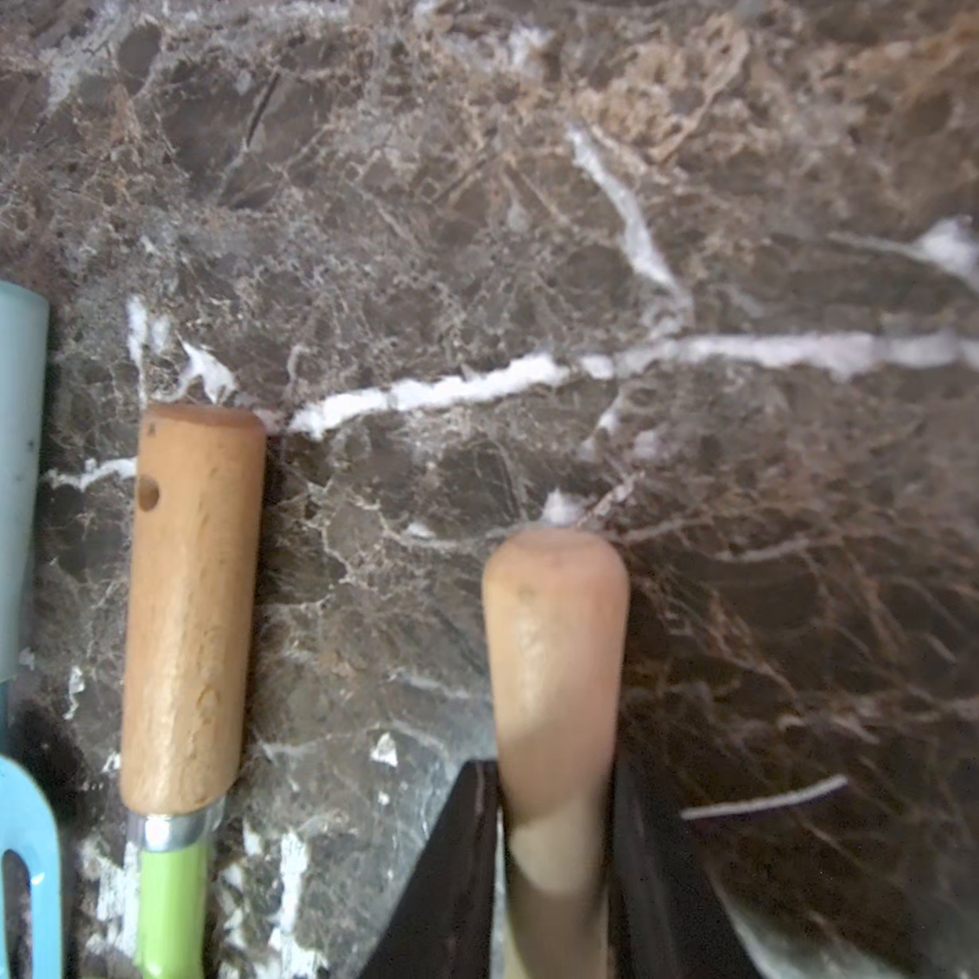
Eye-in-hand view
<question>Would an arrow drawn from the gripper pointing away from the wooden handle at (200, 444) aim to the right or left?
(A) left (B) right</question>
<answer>B</answer>
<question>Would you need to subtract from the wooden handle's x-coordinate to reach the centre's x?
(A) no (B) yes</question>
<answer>A</answer>
